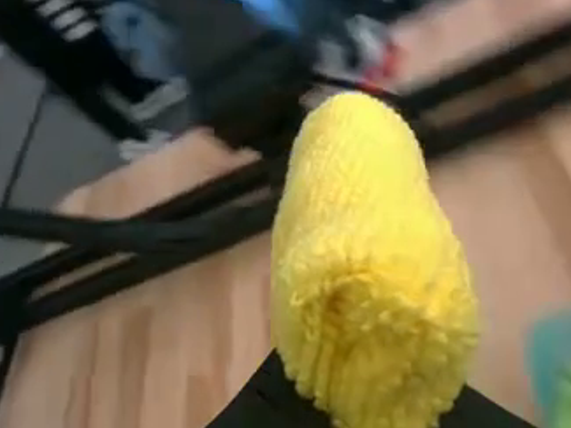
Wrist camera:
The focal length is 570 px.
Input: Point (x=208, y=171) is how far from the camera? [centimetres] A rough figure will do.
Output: The depth is 58 centimetres.
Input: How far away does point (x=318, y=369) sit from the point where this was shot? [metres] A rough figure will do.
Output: Somewhere near 0.07 metres.
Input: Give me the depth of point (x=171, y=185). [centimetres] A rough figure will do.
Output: Depth: 60 centimetres.
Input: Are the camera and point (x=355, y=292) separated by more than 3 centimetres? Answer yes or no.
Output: yes
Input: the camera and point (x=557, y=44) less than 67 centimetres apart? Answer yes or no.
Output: yes
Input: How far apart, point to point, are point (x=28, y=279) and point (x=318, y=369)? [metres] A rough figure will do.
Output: They're about 0.61 metres apart.
